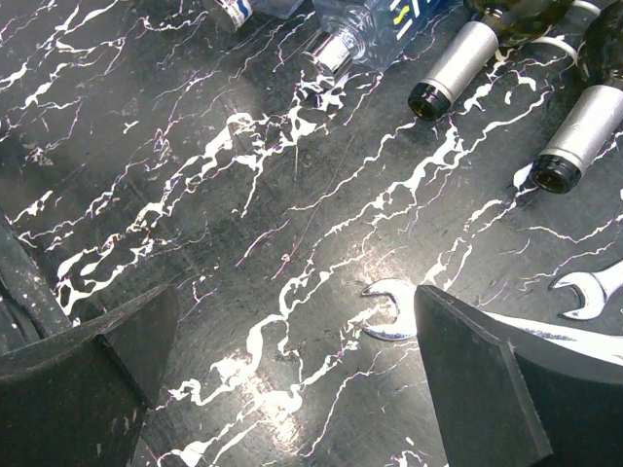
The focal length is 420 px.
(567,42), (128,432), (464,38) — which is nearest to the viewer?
(128,432)

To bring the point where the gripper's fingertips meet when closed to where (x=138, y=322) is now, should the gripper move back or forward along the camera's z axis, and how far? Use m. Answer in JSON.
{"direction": "back", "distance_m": 0.037}

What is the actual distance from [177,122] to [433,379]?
309 millimetres

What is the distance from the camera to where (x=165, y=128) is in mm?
358

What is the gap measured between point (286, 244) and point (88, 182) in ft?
0.596

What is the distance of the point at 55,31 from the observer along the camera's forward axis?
1.305 ft

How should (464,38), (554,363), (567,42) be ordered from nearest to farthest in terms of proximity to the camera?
(554,363) < (464,38) < (567,42)

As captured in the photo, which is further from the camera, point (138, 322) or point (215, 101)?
point (215, 101)

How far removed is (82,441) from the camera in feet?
0.270

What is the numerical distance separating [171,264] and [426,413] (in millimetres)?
215

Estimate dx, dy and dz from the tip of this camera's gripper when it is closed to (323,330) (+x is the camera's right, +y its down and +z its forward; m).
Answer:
(0.014, 0.049, 0.154)

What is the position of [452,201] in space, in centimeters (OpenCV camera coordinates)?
(10.5, -2.3, 31.7)

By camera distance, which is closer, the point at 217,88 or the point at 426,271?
the point at 426,271

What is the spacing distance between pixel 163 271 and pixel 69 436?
0.258 metres

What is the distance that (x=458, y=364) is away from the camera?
0.353 feet

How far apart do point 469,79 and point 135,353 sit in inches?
10.94

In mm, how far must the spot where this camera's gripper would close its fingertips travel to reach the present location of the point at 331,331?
162

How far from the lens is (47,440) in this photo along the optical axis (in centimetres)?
7.1

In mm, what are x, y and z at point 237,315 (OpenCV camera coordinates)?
(-55, 61, 312)

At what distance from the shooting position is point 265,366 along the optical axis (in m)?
0.300

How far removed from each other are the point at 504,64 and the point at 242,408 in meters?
0.332

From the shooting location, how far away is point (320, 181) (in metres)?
0.332

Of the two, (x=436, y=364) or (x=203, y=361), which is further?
(x=203, y=361)

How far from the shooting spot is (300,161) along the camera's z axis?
338mm

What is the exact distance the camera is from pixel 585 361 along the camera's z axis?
81mm

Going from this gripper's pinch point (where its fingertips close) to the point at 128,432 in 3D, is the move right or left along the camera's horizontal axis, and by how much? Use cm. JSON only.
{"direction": "left", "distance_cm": 4.1}

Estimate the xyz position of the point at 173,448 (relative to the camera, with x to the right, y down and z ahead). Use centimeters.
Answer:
(-9.8, 15.2, 29.2)
